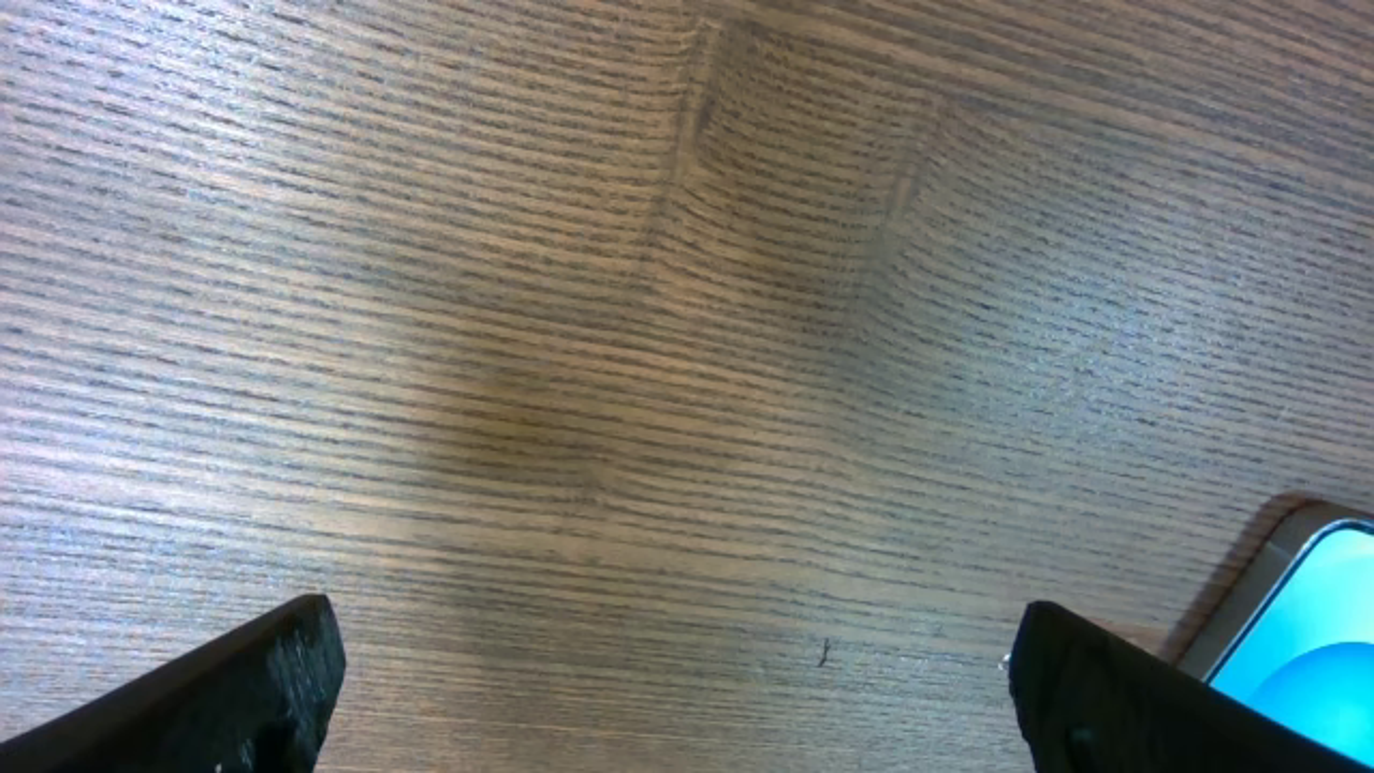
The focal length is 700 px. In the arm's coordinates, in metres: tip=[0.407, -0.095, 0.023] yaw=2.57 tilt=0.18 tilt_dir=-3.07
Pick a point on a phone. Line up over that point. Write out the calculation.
Phone: pixel (1280, 653)
Going straight down, the gripper lands at: (655, 505)
Offset right in the picture ≈ 0.140 m
Offset up in the picture ≈ -0.043 m
Picture right, in the arm's axes = (cos(yaw), sin(yaw)) = (cos(2.57), sin(2.57)) = (-0.841, 0.541)
Picture up, in the arm's axes = (-sin(yaw), cos(yaw)) = (-0.541, -0.841)
Move = offset right × picture right + offset up × picture up = 0.140 × (-0.841, 0.541) + (-0.043) × (-0.541, -0.841) = (-0.094, 0.112) m
Target = tip + move = (0.407, -0.095) + (-0.094, 0.112) = (0.313, 0.017) m
Distance to move = √((-0.094)² + 0.112²) = 0.146 m
Lined up before moving (within 0.02 m)? 0.146 ≥ 0.02, so no
